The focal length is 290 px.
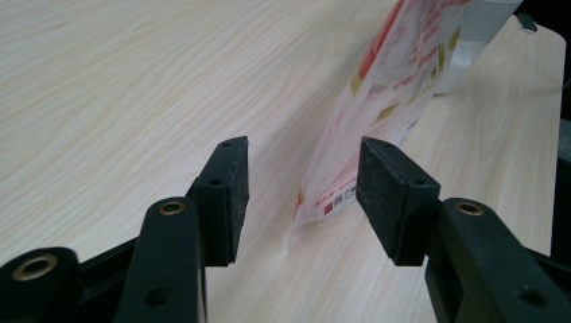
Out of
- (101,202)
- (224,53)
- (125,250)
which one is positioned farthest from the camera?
(224,53)

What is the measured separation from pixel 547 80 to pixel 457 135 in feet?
0.64

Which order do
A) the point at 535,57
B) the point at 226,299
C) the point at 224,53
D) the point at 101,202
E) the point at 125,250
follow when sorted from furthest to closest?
the point at 535,57, the point at 224,53, the point at 101,202, the point at 226,299, the point at 125,250

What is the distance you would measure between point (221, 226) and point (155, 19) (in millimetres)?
325

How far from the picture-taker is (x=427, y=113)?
0.969ft

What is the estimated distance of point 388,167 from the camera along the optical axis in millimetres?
88

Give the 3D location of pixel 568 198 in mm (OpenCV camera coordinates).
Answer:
(346, 45, 354)

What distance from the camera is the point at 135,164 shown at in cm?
21.8

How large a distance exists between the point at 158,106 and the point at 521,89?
0.40 metres

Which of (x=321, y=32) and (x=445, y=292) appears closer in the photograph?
(x=445, y=292)

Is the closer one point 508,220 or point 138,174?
point 138,174

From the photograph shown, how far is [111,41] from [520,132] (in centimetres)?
42.8

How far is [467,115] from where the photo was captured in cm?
30.2

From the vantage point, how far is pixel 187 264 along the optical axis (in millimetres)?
57

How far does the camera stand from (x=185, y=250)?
0.198ft

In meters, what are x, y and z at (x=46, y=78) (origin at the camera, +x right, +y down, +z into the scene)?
(-0.209, -0.073, 0.253)

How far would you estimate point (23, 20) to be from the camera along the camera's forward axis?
293 millimetres

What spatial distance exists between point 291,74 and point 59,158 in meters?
0.21

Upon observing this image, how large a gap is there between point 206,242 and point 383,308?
0.490 feet

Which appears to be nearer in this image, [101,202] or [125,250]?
[125,250]

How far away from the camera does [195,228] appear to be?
6.8 centimetres

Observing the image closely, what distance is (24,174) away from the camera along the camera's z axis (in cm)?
20.2

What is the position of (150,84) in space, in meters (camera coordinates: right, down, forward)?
(-0.124, -0.071, 0.267)
